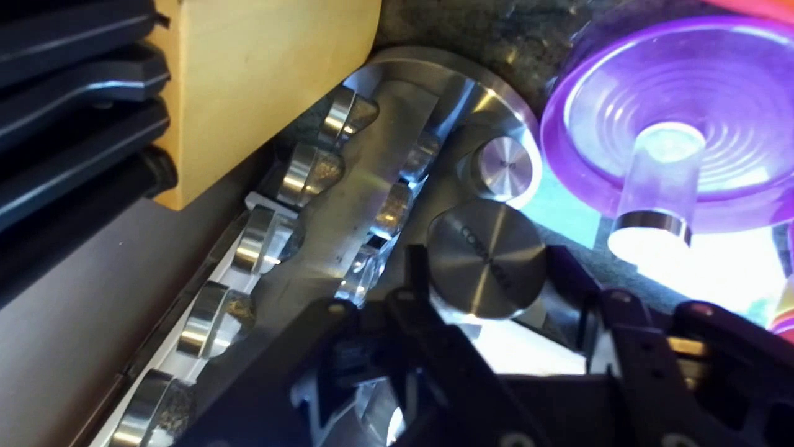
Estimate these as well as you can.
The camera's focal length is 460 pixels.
- viewer distance to the bottle at (487,259): 0.153m
- true width of the bottle at (487,259): 0.040m
